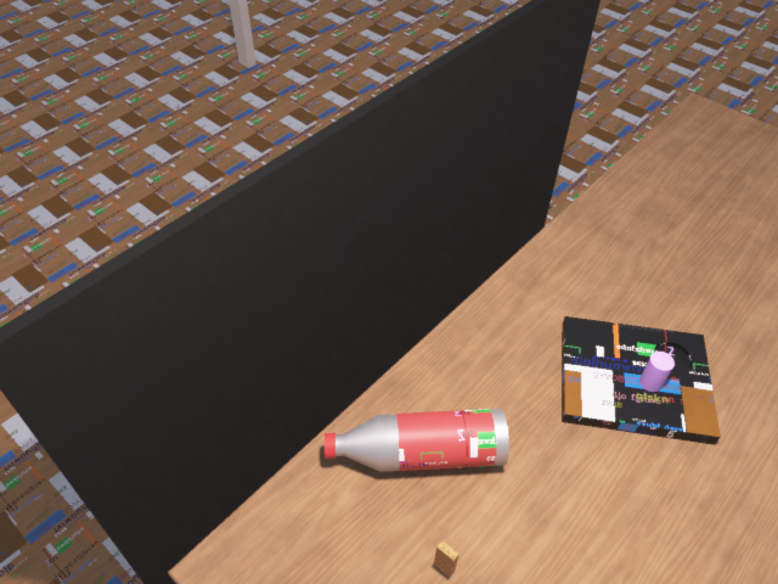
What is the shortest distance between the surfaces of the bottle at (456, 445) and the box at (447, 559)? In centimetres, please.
9.7
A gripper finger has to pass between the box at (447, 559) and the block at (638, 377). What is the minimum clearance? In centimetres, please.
24.5
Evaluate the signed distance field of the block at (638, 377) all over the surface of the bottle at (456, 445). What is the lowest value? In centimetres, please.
8.9
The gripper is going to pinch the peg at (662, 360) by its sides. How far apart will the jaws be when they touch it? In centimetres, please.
3.0
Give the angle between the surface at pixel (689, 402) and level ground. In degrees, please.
0
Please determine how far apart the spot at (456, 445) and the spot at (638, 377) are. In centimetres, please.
28.8
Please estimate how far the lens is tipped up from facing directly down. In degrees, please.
41
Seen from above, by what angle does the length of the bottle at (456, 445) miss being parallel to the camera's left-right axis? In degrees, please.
4
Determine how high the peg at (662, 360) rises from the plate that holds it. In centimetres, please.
5.0
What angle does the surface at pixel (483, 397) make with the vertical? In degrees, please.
90
